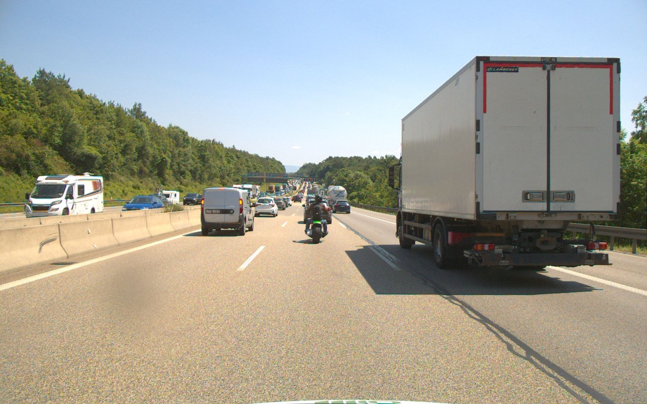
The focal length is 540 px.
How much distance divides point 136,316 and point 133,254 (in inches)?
321

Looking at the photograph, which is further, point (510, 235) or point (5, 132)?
point (5, 132)

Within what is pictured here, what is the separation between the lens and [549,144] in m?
9.12

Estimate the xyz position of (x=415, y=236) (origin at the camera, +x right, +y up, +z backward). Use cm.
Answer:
(255, -106, -1601)

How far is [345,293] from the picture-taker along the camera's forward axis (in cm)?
886

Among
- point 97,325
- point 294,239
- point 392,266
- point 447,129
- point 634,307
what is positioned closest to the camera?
point 97,325

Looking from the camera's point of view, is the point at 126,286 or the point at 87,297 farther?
the point at 126,286

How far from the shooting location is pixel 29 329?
6427 millimetres

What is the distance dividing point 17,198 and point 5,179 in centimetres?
491

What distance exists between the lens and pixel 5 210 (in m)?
45.5

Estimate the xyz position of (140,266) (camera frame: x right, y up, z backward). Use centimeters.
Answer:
(-424, -145, -1226)

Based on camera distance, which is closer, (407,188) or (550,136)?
(550,136)

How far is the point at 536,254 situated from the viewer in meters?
9.80

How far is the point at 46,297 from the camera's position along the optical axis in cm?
847

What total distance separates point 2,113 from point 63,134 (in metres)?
15.5

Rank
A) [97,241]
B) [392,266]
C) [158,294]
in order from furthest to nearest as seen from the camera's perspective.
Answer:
1. [97,241]
2. [392,266]
3. [158,294]

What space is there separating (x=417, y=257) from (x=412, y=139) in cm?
322

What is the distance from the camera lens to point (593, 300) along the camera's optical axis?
8450 mm

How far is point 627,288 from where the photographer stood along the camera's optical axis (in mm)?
9719

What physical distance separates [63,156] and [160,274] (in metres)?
75.6

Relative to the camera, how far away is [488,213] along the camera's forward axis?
907 centimetres

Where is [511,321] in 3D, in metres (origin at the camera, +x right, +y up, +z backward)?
(2.38, -1.53, -7.12)

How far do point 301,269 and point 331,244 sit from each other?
670cm
